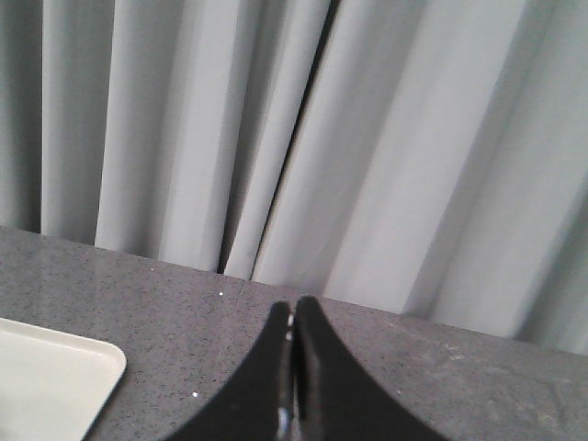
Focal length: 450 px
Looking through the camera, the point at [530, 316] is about 71 cm away.
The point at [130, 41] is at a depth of 57 cm.
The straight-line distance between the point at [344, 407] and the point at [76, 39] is 65 cm.
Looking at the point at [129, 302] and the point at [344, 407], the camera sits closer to the point at [344, 407].
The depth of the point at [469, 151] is 59 cm.
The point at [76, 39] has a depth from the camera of 60 cm.
